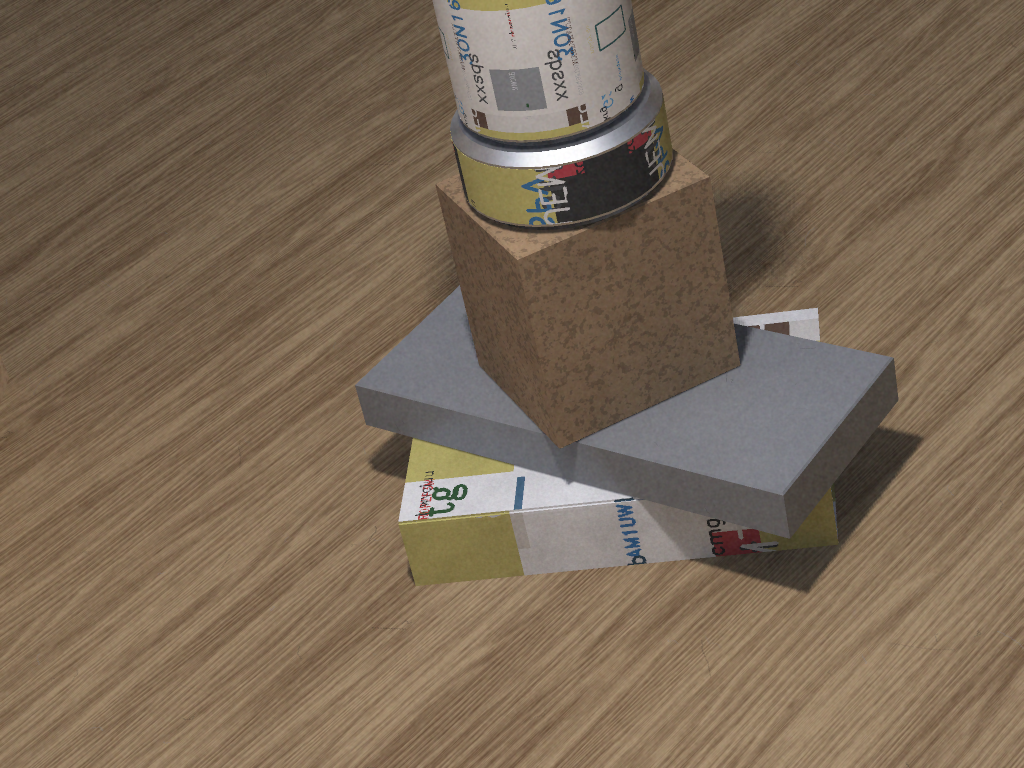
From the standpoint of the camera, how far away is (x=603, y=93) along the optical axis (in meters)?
0.853

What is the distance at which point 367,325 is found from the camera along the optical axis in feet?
3.714

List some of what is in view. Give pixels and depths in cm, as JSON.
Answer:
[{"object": "box", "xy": [597, 304], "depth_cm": 89.5}]

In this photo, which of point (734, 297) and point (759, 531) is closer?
point (759, 531)

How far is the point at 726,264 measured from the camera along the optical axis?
111.5 centimetres

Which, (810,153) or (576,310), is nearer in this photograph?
(576,310)

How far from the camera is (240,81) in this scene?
138.1 centimetres

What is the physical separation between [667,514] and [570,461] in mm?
45

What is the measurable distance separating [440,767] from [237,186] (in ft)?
1.630

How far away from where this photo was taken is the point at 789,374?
0.933 meters

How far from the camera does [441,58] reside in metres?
1.355

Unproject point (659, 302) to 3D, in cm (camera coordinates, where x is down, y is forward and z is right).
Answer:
(-3.3, 90.8, 5.9)

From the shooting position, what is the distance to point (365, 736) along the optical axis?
891 mm

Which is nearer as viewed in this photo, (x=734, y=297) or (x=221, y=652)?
(x=221, y=652)

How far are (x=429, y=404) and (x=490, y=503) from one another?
5.5 cm

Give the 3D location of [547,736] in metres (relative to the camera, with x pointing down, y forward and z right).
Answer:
(0.136, 0.872, 0.014)

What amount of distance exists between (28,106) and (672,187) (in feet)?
2.108

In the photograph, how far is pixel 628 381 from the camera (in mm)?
920
